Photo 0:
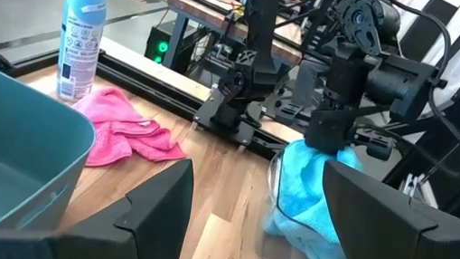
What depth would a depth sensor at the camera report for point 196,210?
The camera is 43.9 centimeters from point 196,210.

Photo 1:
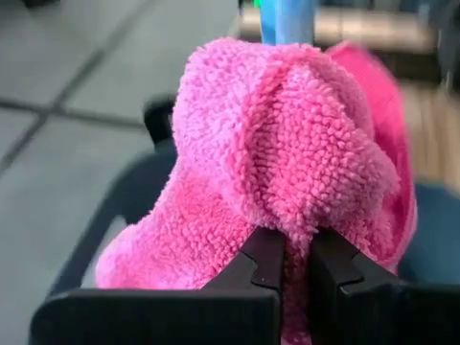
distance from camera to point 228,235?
Depth: 9.6 centimeters.

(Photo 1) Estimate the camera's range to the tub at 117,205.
I'd estimate 25.1 centimeters.

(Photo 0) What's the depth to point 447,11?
Depth: 371.5 centimeters.

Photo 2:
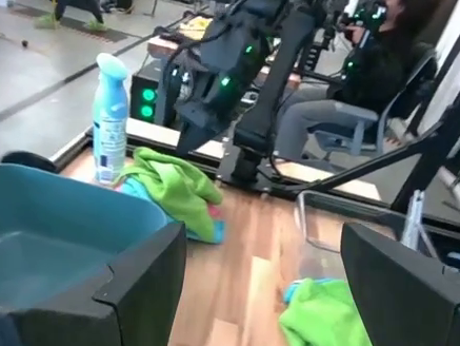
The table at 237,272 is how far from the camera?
57.8 centimeters.

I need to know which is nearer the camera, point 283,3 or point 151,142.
Point 283,3 is closer to the camera.

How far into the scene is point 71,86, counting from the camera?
I'd say 316.8 centimeters.

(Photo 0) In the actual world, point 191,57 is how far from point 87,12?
Just about 200.7 centimeters.

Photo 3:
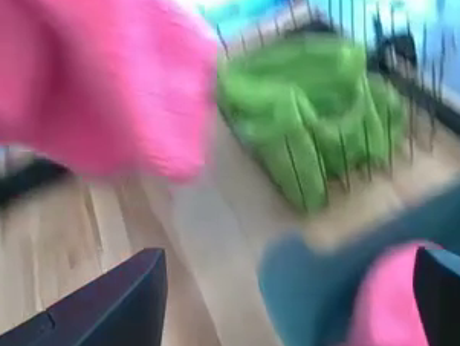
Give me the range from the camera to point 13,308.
Approximately 56.9 centimeters.

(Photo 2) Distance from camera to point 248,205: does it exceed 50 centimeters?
yes

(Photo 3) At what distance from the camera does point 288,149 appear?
47.0 centimeters.

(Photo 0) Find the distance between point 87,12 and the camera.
Point 87,12 sits about 44.7 centimeters away.

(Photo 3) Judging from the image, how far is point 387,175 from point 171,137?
Estimated: 39.8 centimeters.

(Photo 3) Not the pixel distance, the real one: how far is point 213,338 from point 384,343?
About 17.2 centimeters apart.

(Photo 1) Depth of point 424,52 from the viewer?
It's roughly 47.8 centimeters from the lens.

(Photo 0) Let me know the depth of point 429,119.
Roughly 50.7 centimeters from the viewpoint.

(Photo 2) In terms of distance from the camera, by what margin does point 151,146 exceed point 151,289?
I'd say 77.1 centimeters.

